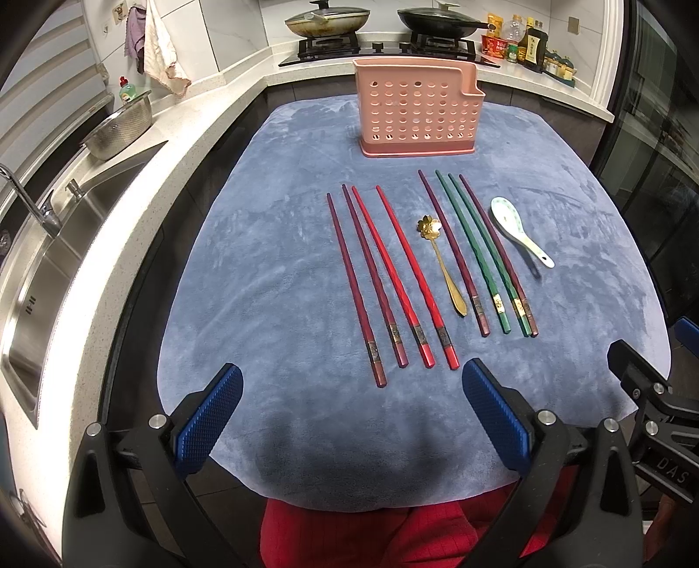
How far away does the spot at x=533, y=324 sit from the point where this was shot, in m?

~0.216 m

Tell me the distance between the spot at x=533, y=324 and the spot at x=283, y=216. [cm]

~31.0 cm

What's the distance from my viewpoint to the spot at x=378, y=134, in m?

~0.341 m

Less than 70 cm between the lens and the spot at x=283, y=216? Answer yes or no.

Yes

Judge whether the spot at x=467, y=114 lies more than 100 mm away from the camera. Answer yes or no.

Yes

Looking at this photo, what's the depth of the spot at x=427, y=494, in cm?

~15.9 cm

